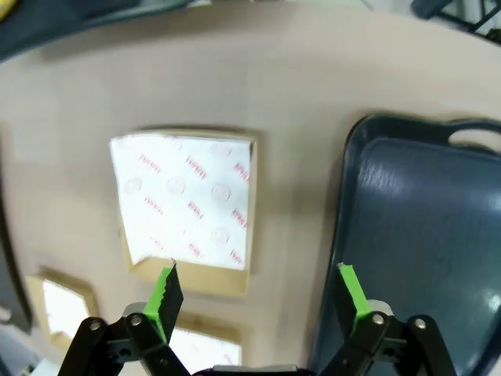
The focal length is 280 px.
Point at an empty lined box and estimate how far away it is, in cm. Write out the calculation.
Position in the image: (187, 200)
Edges: (120, 209), (255, 213)
Span in the image = sqrt((255 - 120)^2 + (213 - 209)^2) = 135 px
Real span ≈ 13.2 cm
Depth = focal length * real span / span in the image = 280 * 13.2 / 135 = 27.4 cm
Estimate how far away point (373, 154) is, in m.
0.233
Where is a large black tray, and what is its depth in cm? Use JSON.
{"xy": [423, 234], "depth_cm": 24.0}
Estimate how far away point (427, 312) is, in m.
0.258
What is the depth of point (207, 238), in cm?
28.1
